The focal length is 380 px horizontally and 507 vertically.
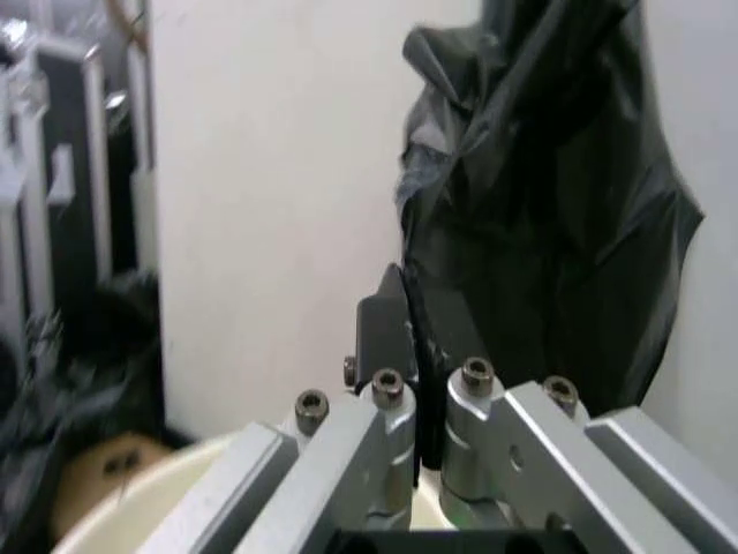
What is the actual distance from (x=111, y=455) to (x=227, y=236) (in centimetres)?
37.8

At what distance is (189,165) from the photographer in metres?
0.74

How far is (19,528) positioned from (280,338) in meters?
0.39

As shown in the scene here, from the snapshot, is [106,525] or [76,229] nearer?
[106,525]

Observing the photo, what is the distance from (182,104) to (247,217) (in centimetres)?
24.6

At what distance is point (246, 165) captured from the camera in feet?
2.12

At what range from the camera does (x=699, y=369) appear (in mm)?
337

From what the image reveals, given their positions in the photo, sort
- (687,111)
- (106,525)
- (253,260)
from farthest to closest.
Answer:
(253,260)
(687,111)
(106,525)

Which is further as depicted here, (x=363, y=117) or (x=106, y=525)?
(x=363, y=117)

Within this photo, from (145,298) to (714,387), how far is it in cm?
103.9

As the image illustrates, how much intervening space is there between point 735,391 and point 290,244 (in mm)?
542

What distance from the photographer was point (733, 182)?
31.5 centimetres

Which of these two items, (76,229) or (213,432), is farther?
(76,229)

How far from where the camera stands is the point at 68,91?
97.2 centimetres

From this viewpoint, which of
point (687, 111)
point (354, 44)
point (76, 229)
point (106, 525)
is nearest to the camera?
point (106, 525)

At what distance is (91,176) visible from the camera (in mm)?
1028

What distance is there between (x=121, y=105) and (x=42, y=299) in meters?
0.48

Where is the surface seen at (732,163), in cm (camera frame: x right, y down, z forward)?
(31.3, -7.5, 31.4)

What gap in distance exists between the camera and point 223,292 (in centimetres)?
70.8

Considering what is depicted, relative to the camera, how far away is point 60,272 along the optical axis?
98.5cm

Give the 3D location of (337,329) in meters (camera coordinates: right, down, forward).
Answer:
(-0.043, 0.056, 0.566)

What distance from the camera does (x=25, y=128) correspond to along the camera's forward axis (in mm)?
899

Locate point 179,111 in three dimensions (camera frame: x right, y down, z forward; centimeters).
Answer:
(-37.3, -25.3, 74.0)
